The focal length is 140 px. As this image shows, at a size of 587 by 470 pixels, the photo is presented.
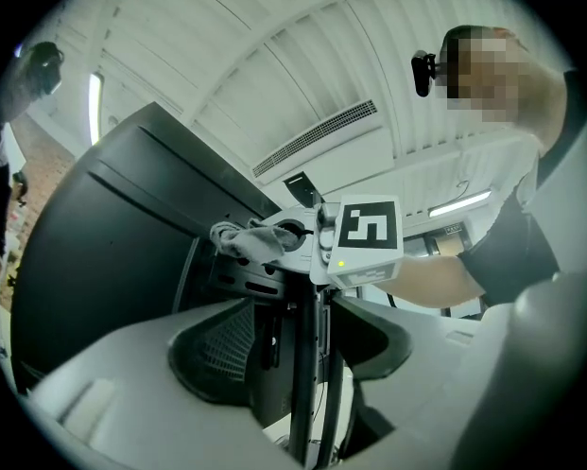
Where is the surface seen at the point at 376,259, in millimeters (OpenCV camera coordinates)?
(67, 20, 106)

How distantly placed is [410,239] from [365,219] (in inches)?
152.03

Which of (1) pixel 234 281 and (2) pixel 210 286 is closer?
(2) pixel 210 286

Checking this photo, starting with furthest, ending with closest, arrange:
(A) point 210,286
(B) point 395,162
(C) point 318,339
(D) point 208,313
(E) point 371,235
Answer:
(B) point 395,162, (C) point 318,339, (A) point 210,286, (E) point 371,235, (D) point 208,313

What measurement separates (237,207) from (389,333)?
0.377m

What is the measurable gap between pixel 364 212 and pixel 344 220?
2.1 centimetres

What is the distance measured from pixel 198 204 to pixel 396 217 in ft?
1.091

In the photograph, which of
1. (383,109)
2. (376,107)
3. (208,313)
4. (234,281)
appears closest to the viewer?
(208,313)

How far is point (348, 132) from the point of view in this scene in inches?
41.56

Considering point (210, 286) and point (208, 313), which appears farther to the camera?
point (210, 286)

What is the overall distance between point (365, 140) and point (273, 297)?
1.455 m

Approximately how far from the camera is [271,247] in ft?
0.508

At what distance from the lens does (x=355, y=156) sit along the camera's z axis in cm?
124.4

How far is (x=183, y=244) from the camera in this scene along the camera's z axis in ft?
0.735

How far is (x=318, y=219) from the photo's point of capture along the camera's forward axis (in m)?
0.173

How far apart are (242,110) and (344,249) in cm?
169.4

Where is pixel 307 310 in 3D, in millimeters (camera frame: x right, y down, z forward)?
(31, 165, 291)

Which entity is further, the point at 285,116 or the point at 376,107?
the point at 285,116

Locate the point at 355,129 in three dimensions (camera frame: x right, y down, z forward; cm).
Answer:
(54.7, -92.0, 101.2)

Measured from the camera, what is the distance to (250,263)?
247 millimetres

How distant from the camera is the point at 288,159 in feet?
4.376

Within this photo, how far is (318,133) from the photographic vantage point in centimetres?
111.1

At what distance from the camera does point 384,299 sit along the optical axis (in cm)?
267.4
